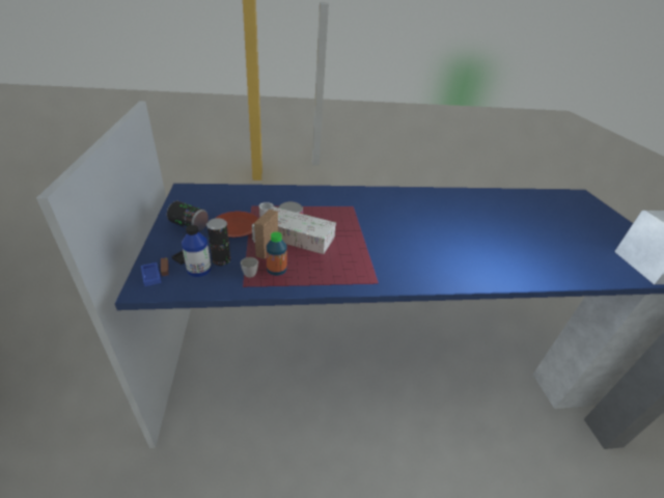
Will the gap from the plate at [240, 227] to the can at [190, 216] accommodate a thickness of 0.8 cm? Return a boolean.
true

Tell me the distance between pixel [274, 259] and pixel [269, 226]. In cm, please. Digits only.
11.4

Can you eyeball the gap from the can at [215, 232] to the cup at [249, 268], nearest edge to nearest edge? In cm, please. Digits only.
5.7

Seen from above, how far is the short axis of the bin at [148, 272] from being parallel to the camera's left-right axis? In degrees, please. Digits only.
31

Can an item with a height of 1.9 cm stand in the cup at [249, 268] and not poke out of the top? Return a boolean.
true

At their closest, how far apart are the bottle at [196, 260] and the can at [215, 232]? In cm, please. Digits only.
1.0

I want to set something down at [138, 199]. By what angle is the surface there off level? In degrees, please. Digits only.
90

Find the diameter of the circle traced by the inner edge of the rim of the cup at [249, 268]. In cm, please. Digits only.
4.3

